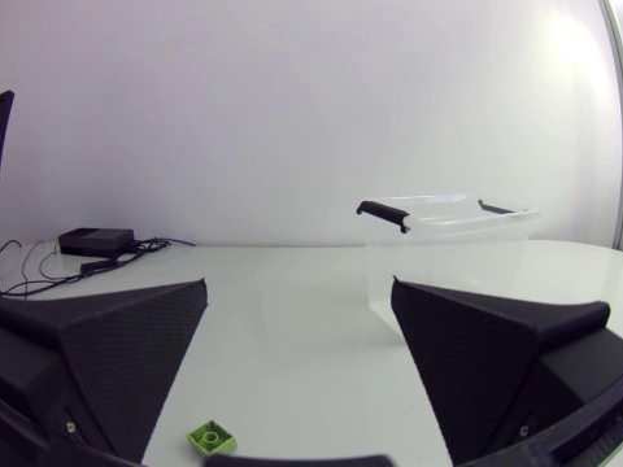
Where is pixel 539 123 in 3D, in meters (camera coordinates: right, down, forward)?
(0.780, -0.349, 0.724)

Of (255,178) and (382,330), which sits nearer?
(382,330)

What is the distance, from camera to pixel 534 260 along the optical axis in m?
0.630

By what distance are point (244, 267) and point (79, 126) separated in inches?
29.39

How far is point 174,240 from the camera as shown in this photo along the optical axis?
80.6 cm

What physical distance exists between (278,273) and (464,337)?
23.03 inches

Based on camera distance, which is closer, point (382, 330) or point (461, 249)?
point (461, 249)

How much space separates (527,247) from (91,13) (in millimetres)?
1650

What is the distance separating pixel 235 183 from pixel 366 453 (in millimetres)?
702

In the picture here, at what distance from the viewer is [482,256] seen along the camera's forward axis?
35.8 cm

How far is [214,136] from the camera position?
2.404 ft

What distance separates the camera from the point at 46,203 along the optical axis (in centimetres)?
77.2

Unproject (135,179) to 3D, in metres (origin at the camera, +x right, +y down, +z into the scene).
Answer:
(-0.528, -0.155, 0.761)

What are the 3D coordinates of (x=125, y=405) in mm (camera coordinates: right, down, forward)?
(-44, 43, 52)

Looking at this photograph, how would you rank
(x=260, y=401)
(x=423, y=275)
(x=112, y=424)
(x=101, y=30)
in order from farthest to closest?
1. (x=101, y=30)
2. (x=423, y=275)
3. (x=260, y=401)
4. (x=112, y=424)

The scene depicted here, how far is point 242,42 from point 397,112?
1.535 ft

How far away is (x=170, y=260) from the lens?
690 mm

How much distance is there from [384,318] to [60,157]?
3.629ft

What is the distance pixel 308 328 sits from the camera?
42.4 cm

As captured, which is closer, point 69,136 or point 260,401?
point 260,401

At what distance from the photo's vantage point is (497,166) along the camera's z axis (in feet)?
2.513

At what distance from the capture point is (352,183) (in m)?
0.776

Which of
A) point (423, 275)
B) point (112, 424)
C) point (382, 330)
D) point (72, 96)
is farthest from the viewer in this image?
point (72, 96)
